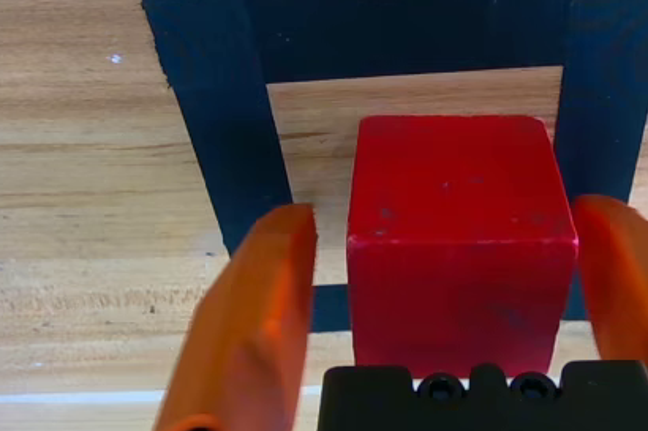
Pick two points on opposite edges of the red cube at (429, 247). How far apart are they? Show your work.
Real span ≈ 3.9 cm
Opposite edges: (346, 247), (576, 247)
Span in the image = 576 − 346 = 230 px
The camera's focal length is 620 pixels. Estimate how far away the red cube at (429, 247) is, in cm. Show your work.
Distance from the camera = focal length × real span ÷ span in the image = 620 × 3.9 ÷ 230 = 10.5 cm
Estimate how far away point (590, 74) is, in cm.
13.0
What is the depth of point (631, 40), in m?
0.125
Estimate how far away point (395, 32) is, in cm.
12.4
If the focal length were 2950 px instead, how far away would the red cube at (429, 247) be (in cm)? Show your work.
Distance from the camera = focal length × real span ÷ span in the image = 2950 × 3.9 ÷ 230 = 50.0 cm
